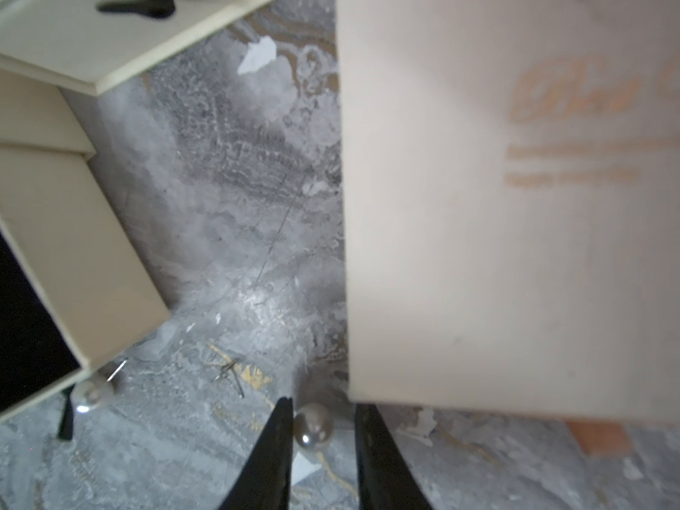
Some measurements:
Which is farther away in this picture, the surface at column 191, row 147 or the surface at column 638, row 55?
The farther one is the surface at column 191, row 147.
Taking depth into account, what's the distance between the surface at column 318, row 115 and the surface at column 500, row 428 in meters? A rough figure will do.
Around 0.11 metres, point to point.
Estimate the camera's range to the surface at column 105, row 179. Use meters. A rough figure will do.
Its depth is about 0.10 metres.
